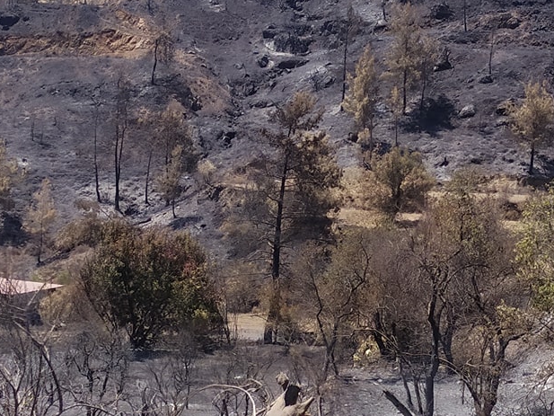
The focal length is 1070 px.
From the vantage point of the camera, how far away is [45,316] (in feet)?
122

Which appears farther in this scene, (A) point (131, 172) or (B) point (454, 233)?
(A) point (131, 172)

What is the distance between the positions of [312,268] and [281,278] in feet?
12.3

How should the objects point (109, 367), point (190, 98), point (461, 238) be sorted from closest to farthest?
point (109, 367), point (461, 238), point (190, 98)

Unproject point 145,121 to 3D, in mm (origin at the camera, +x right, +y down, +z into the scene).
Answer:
(-8703, -5894, 74055)

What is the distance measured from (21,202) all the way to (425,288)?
42364mm

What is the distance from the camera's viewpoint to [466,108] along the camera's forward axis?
72.1 m

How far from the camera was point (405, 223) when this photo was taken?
44895 mm

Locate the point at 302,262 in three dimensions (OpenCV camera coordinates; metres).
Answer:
(1.03, 2.07, 41.45)

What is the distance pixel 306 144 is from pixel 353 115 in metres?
20.4

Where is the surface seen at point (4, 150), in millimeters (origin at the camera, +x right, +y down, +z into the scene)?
(-16975, -3715, 70153)

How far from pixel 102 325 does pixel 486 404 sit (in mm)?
13889

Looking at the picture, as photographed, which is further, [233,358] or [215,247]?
[215,247]

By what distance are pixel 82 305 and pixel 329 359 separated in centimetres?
1578

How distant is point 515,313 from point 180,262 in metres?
25.8

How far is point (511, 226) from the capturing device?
1496 inches

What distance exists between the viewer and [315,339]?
3967 centimetres

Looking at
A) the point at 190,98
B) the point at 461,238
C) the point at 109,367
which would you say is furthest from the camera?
the point at 190,98

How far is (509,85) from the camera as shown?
242 feet

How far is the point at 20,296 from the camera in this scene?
37.4m

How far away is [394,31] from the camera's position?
78.1 meters

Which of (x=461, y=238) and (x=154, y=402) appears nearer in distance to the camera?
(x=154, y=402)

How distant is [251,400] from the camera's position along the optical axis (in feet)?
17.7
